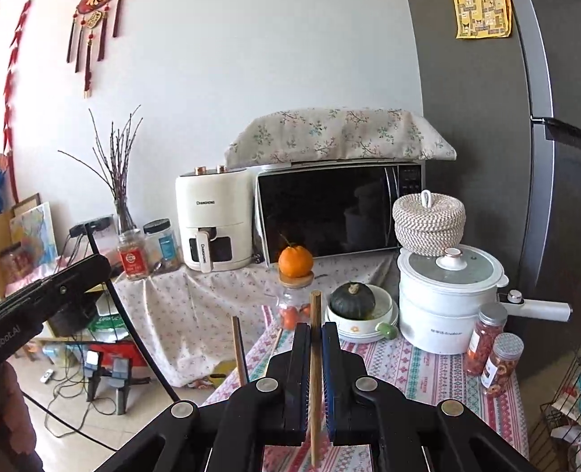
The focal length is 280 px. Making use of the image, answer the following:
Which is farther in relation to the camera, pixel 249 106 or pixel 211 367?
pixel 249 106

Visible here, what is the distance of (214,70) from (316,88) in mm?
388

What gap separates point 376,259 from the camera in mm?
804

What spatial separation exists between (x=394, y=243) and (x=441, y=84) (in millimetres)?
590

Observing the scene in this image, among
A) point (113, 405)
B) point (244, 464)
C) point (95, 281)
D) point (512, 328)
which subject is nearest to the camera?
point (244, 464)

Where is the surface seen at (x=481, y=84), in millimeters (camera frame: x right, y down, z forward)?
(512, -444, 547)

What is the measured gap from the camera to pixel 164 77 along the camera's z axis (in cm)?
85.4

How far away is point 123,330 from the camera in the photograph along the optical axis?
2.641ft

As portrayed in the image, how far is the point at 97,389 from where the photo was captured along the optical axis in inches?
31.88

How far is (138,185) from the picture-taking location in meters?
0.951

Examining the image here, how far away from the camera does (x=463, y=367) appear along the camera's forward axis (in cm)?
43.4

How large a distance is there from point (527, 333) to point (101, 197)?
1583mm

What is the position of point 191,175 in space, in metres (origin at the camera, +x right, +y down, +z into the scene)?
(-0.287, -0.178, 0.754)

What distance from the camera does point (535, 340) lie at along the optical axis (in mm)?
536

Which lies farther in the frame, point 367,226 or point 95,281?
point 367,226

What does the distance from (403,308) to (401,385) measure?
6.57 inches

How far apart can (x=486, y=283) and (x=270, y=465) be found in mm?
484

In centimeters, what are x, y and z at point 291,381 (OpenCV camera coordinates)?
(-0.1, 4.6, 7.9)

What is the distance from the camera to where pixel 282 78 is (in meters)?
0.897

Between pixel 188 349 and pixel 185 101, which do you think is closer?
pixel 188 349

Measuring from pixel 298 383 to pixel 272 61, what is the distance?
41.73 inches

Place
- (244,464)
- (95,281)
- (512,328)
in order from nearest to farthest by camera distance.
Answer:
(244,464) → (95,281) → (512,328)

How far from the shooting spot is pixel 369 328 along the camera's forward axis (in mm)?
540
